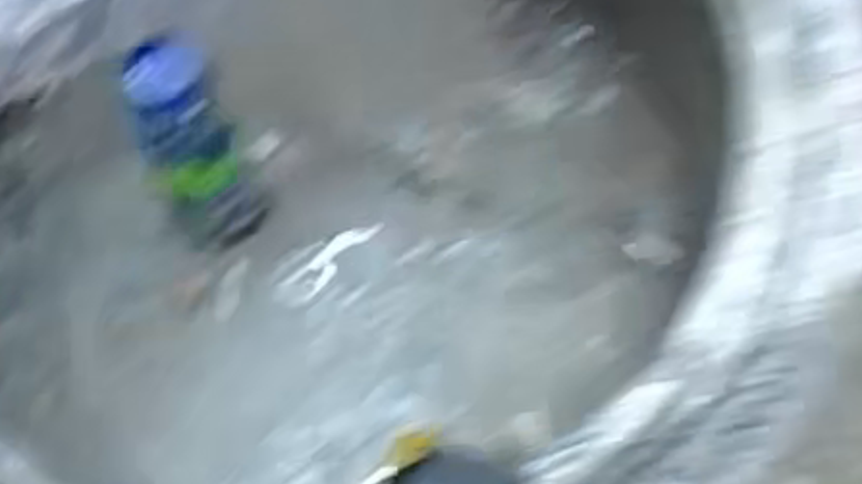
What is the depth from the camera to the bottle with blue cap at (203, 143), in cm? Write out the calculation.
Edges: (143, 42), (236, 242)
True span parallel to the image plane: about 13.1 cm
Span in the image = sqrt((236 - 143)^2 + (242 - 42)^2) = 221 px
Focal length: about 1290 px
Distance from the camera = focal length * true span / span in the image = 1290 * 13.1 / 221 = 76.5 cm
